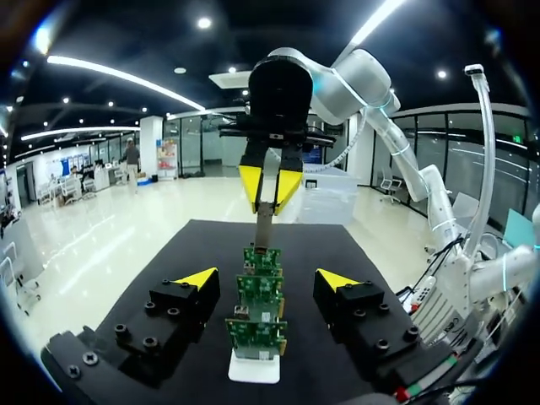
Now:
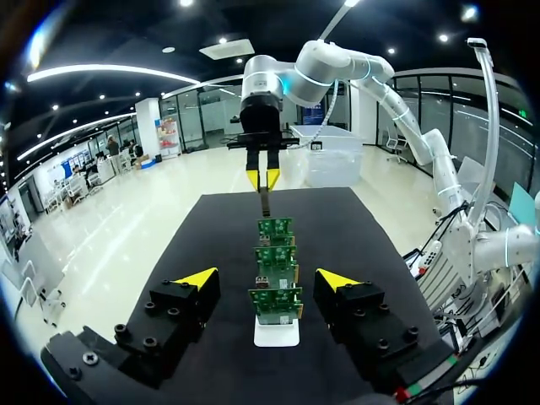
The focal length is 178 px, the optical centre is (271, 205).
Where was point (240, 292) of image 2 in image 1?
[218, 321]
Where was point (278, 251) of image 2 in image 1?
[263, 281]
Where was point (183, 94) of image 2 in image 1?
[187, 119]
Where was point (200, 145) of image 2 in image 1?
[197, 172]
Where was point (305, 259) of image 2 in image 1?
[291, 292]
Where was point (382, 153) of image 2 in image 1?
[376, 194]
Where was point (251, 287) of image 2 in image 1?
[229, 316]
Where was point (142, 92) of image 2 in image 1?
[148, 108]
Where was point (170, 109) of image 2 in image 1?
[172, 131]
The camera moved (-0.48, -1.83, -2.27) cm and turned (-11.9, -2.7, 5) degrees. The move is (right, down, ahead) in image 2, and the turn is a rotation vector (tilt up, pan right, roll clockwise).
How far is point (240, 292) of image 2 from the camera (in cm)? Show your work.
In image 1: (218, 321)
Lens distortion: too large to triangulate
Estimated depth: about 35.1 cm
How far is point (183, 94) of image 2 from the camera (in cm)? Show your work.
In image 1: (187, 119)
Lens distortion: too large to triangulate
Estimated depth: about 464.5 cm
